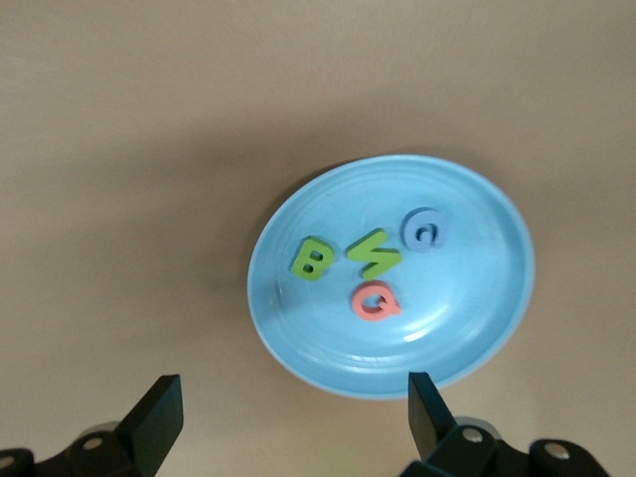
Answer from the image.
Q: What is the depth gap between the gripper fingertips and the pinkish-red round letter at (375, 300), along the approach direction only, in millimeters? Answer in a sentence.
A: The approach depth from the fingertips to the pinkish-red round letter at (375, 300) is about 126 millimeters.
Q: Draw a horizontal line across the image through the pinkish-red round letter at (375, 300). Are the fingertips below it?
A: Yes.
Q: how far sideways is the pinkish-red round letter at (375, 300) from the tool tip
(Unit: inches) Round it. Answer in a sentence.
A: The TCP must translate sideways to align with the pinkish-red round letter at (375, 300), by 2 inches to the right.
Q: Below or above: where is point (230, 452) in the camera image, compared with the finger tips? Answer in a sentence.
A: In the camera image, point (230, 452) is below the finger tips.
